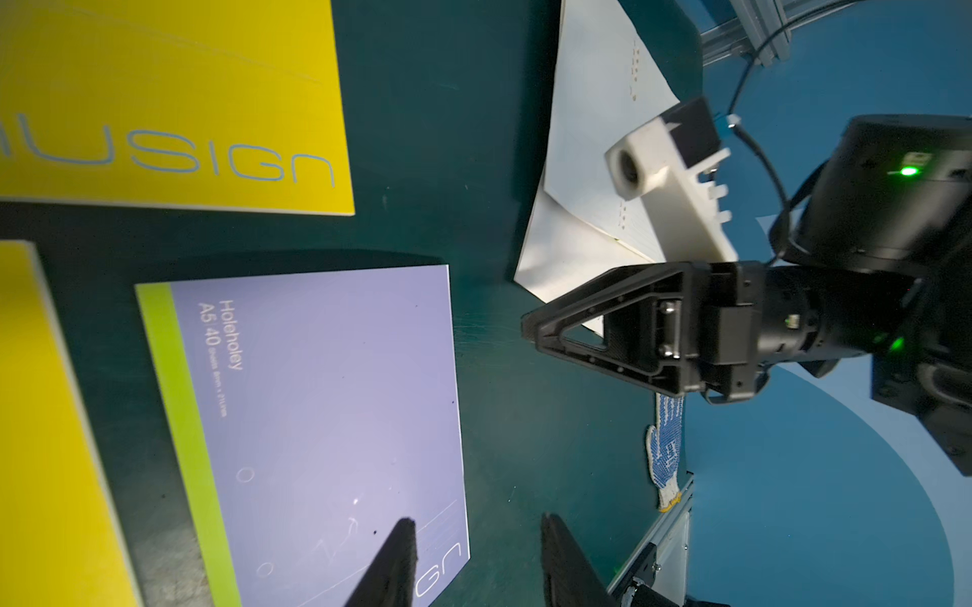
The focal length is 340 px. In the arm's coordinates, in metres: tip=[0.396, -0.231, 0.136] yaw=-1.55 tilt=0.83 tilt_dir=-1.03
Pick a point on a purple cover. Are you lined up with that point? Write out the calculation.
Purple cover: pixel (326, 410)
Going straight down, the gripper lands at: (329, 410)
Gap right in the image ≈ -0.001 m
Gap up in the image ≈ 0.000 m
Image right, in the arm's axes = (cos(yaw), sin(yaw)) = (cos(-1.55), sin(-1.55)) = (0.021, -1.000)
Image up, in the arm's axes = (-sin(yaw), cos(yaw)) = (1.000, 0.021)
Move = gap right × image right + gap up × image up = -0.001 × (0.021, -1.000) + 0.000 × (1.000, 0.021) = (0.000, 0.001) m
Target = tip + move = (0.396, -0.231) + (0.000, 0.001) = (0.396, -0.230) m
Distance to move = √(0.000² + 0.001²) = 0.001 m
Lined up (within 0.02 m)? 0.001 < 0.02, so yes
